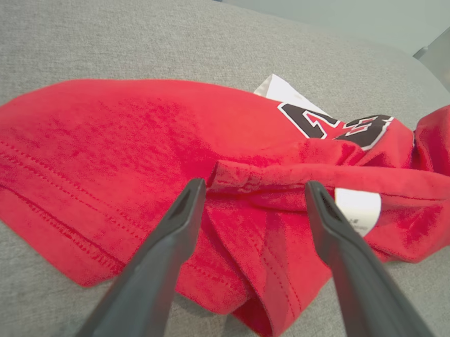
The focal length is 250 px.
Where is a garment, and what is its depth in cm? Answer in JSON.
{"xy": [123, 152], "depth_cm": 12.3}
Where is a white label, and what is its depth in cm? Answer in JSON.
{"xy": [358, 211], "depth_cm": 12.0}
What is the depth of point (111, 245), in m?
0.11
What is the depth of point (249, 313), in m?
0.12
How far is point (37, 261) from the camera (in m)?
0.10
